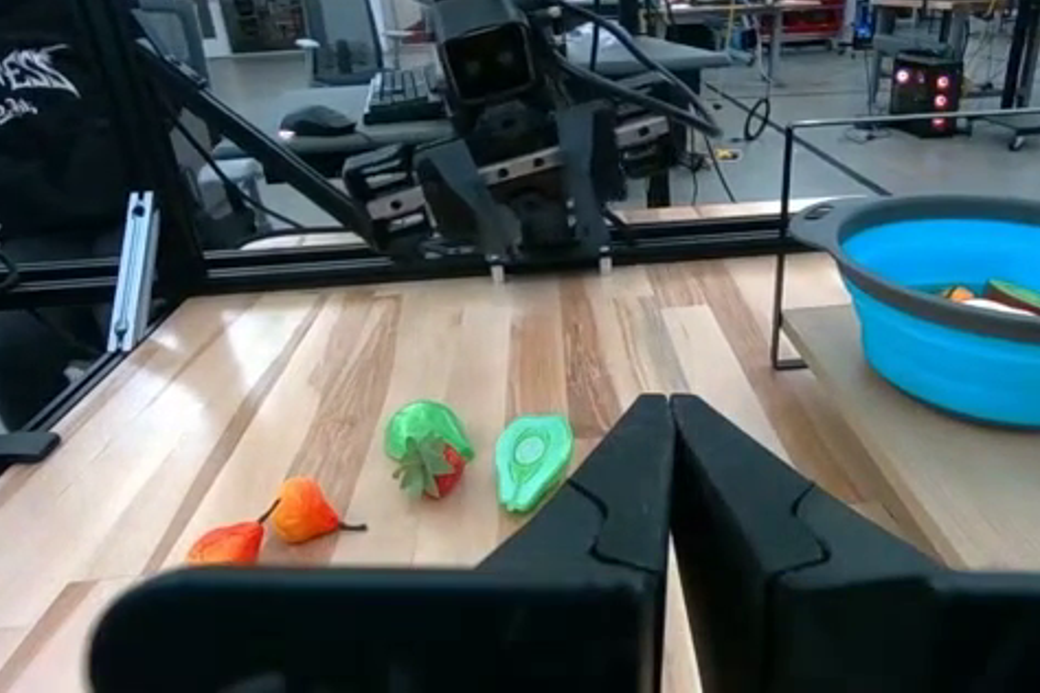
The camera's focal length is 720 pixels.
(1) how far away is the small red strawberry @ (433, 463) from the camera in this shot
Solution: 40.8 cm
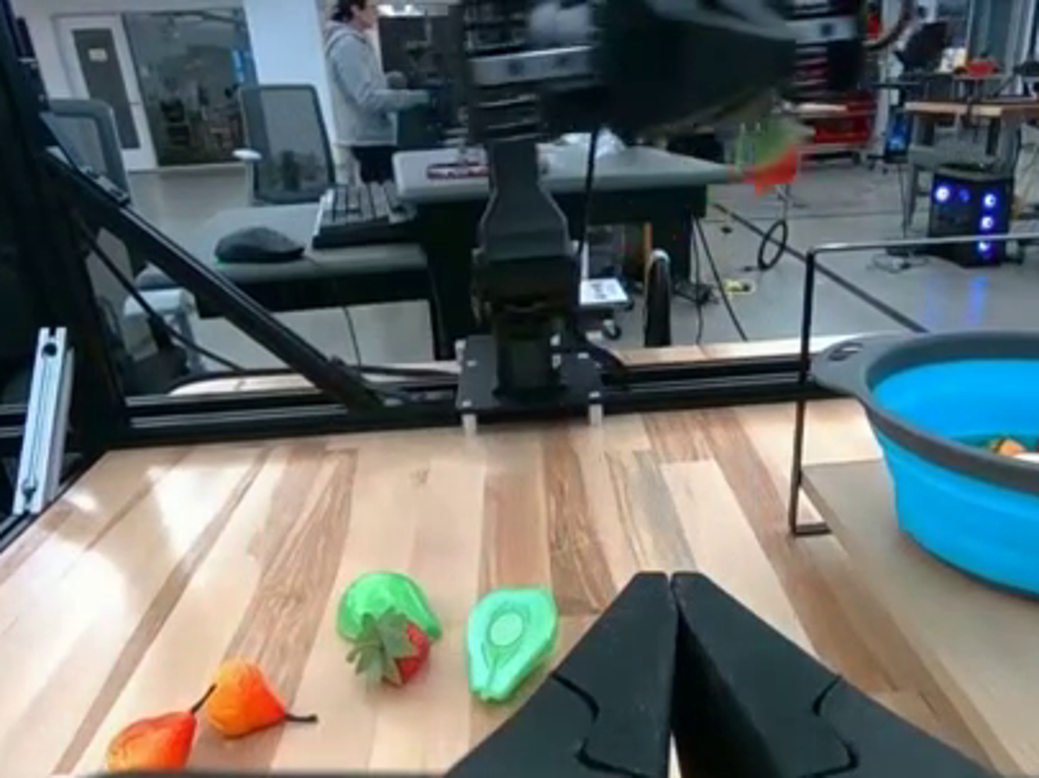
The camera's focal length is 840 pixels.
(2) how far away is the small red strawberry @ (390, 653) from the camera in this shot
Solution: 40.5 cm
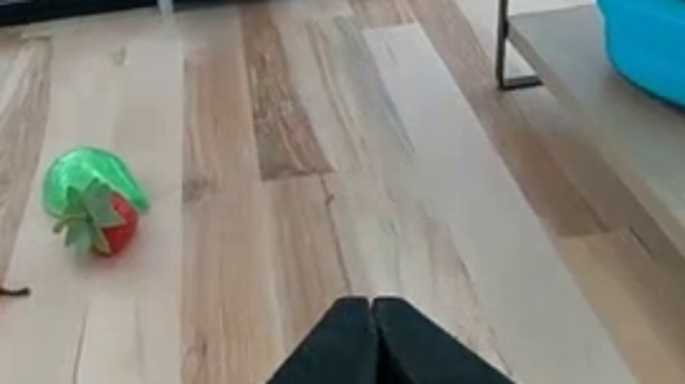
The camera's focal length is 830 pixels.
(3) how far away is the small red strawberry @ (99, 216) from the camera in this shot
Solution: 39.8 cm
